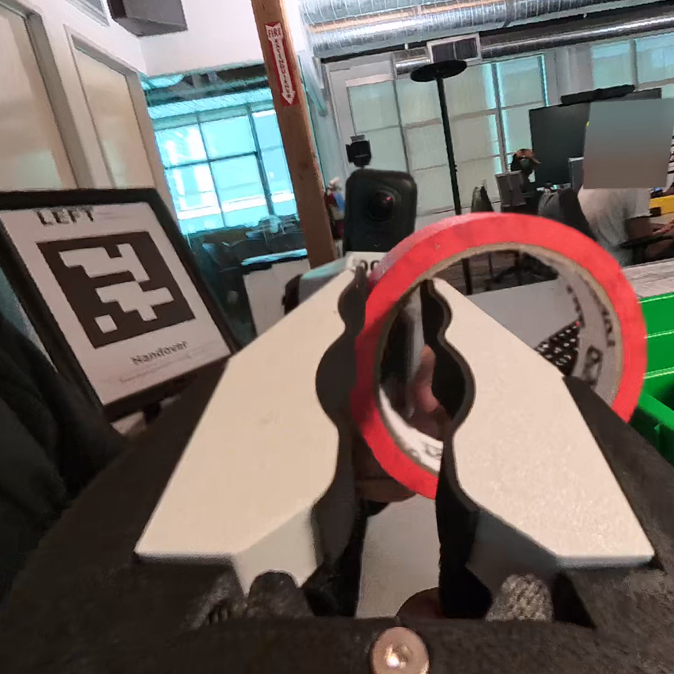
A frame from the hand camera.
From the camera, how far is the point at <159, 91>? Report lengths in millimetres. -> Roughly 4602 mm from the viewpoint.
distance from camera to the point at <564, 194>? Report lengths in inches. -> Depth: 84.3 in.
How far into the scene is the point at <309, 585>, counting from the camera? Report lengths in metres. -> 0.244 m or so.
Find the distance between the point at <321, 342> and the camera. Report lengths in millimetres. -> The depth is 104 mm.
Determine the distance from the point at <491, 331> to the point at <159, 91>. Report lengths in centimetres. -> approx 524.8 cm
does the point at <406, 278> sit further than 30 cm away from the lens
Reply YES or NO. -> NO
